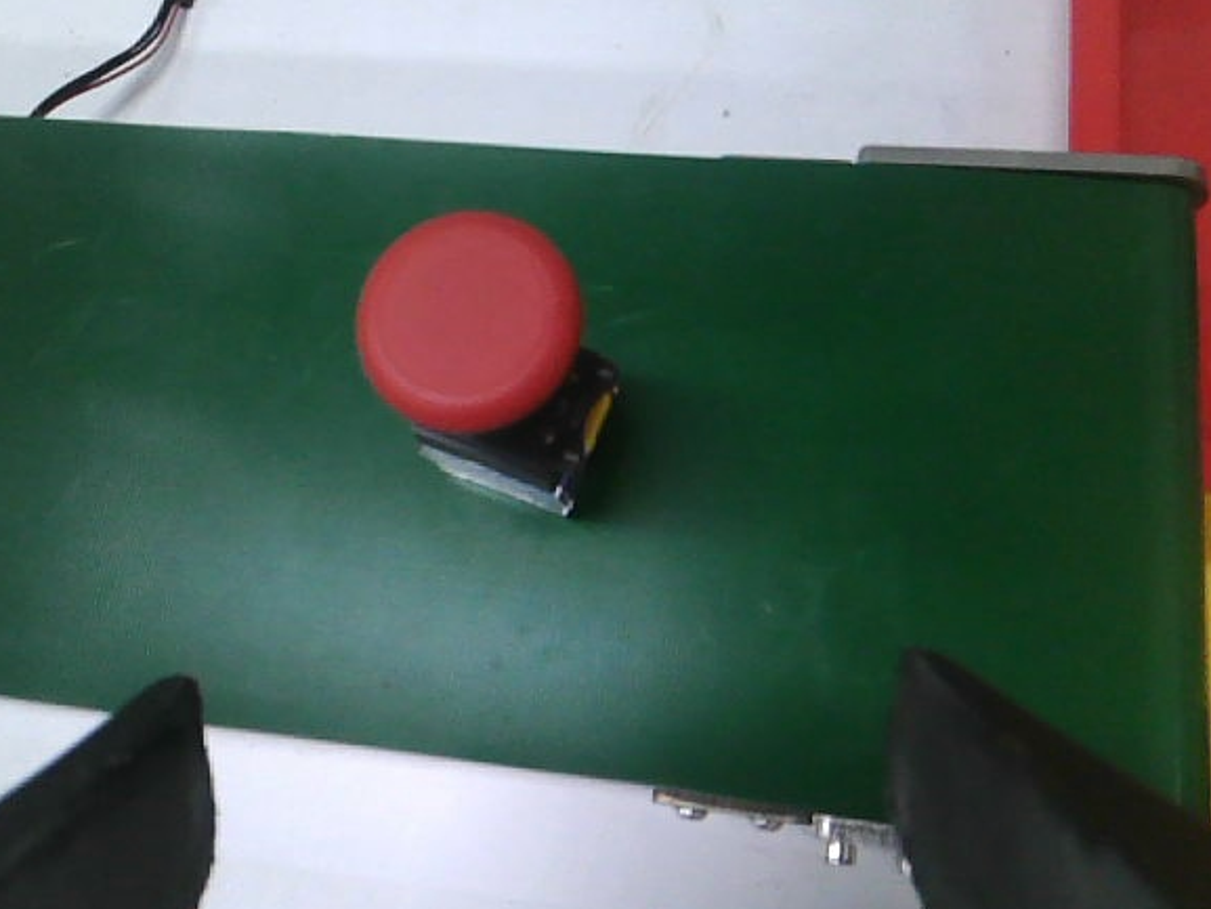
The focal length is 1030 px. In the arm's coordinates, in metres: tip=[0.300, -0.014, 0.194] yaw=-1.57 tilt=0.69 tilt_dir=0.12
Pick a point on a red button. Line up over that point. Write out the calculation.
Red button: at (469, 303)
Where the gripper would land: (614, 778)
Error right in the picture ≈ -0.017 m
Error up in the picture ≈ 0.072 m
Picture right, in the arm's axes = (cos(yaw), sin(yaw)) = (cos(-1.57), sin(-1.57)) = (0.001, -1.000)
Picture up, in the arm's axes = (-sin(yaw), cos(yaw)) = (1.000, 0.001)
Move = error right · picture right + error up · picture up = -0.017 · (0.001, -1.000) + 0.072 · (1.000, 0.001) = (0.072, 0.017) m
Goal = tip + move = (0.300, -0.014) + (0.072, 0.017) = (0.372, 0.003) m
Length of the move = √(0.072² + 0.017²) = 0.074 m
Lined up before moving (within 0.02 m)? 0.074 ≥ 0.02, so no
